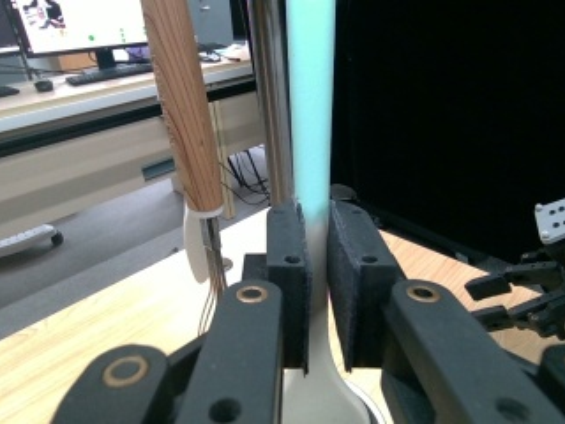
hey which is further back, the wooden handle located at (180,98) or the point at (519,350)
point at (519,350)
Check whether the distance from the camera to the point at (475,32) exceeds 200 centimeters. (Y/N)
N
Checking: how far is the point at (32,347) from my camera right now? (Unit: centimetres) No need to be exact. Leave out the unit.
47
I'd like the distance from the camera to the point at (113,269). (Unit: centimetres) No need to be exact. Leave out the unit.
158
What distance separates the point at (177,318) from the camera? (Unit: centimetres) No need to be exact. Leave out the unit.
50
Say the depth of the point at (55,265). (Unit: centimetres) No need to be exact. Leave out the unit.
163
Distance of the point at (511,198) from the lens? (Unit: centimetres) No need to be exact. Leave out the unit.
111
